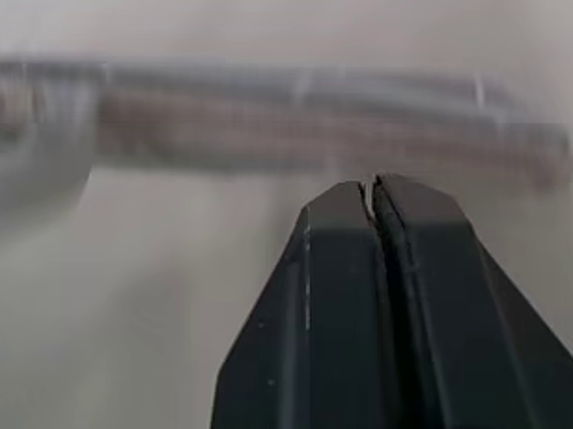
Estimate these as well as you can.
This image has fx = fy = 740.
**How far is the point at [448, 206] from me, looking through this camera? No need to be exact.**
3 inches.

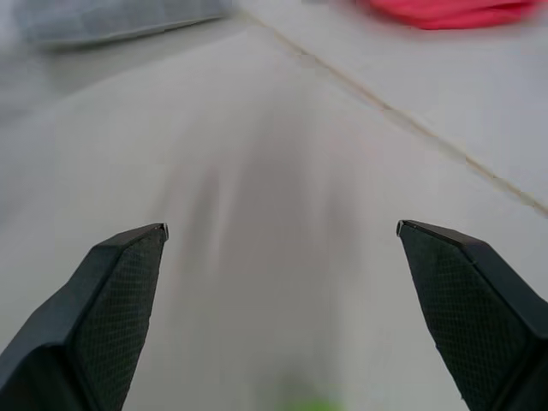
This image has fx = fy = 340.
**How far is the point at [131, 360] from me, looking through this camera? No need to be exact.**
3 inches.

